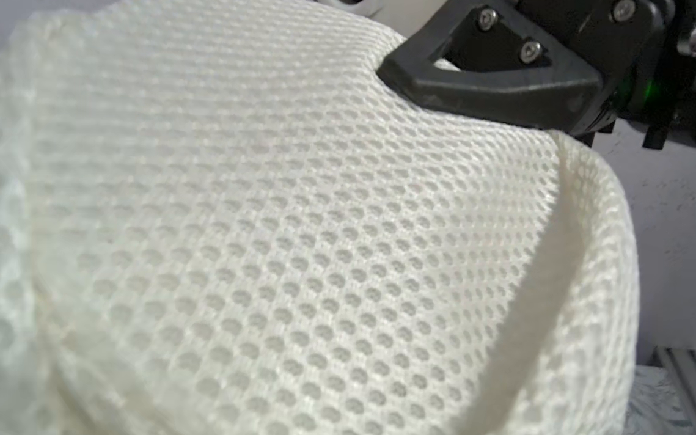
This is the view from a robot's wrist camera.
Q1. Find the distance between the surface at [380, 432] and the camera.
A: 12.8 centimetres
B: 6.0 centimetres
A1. B: 6.0 centimetres

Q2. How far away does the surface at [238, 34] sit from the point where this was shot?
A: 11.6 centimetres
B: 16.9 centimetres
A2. A: 11.6 centimetres

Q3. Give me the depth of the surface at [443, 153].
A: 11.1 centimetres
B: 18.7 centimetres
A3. A: 11.1 centimetres

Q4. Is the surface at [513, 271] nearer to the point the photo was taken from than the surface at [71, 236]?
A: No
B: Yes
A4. A: No

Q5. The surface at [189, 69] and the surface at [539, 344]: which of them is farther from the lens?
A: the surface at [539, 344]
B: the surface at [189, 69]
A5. B: the surface at [189, 69]

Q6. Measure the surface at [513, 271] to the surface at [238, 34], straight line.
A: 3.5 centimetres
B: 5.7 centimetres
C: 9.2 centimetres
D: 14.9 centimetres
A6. C: 9.2 centimetres

